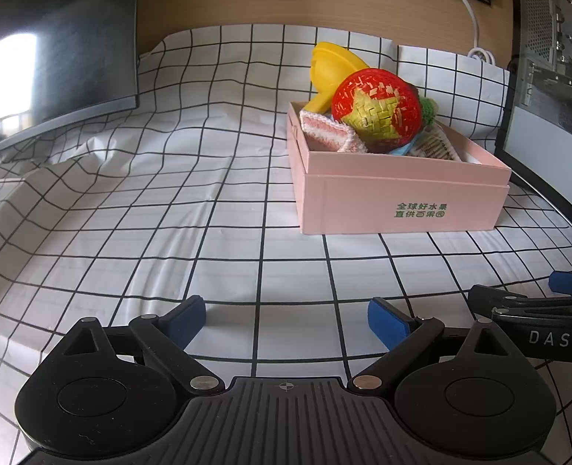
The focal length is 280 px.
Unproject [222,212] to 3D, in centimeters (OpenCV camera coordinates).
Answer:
(-5.7, -1.8, 24.0)

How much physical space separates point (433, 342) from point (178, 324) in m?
0.102

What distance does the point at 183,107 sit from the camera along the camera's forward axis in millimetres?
334

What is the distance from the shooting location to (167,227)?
224mm

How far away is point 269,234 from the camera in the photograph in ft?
0.714

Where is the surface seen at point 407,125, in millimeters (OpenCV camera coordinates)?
(95, -84, 189)

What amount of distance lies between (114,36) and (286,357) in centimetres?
36.2

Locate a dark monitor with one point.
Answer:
(63,54)

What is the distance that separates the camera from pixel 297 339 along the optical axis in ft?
0.477

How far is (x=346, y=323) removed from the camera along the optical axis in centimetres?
15.4

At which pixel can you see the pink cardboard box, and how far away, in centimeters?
[395,202], 20.1 centimeters

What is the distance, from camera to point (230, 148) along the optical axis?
341 mm

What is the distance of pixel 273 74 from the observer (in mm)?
344

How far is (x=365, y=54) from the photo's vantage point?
0.326 m

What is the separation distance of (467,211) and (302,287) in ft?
0.546

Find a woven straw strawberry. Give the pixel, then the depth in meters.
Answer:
[377, 106], 0.184 meters

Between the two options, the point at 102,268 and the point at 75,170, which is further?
the point at 75,170

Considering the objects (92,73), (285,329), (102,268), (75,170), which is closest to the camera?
(285,329)

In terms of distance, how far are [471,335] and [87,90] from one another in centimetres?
40.5

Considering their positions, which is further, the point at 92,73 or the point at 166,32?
the point at 166,32
